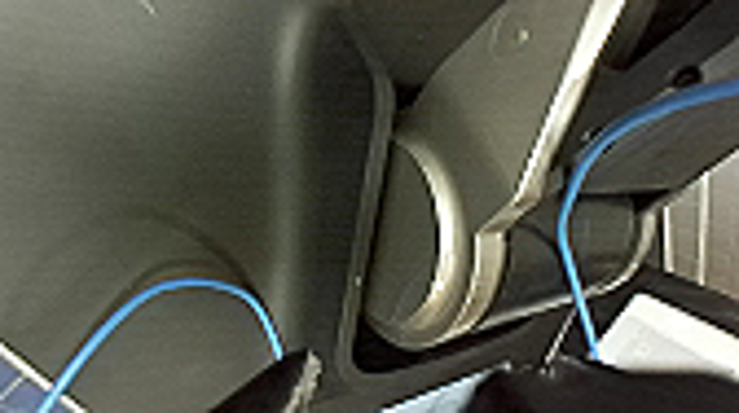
Q1. Say whether the surface at (596, 138) is located less than 0.1 metres from the camera that shot this. (yes/no)
A1. no

Q2. If I drew a straight line from the surface at (468, 116) to the surface at (596, 138), how long would it be? [metres] Just the number.
A2. 0.050

Q3. Quick one: depth of the surface at (112, 107)? [metres] Just the number.
A3. 0.163

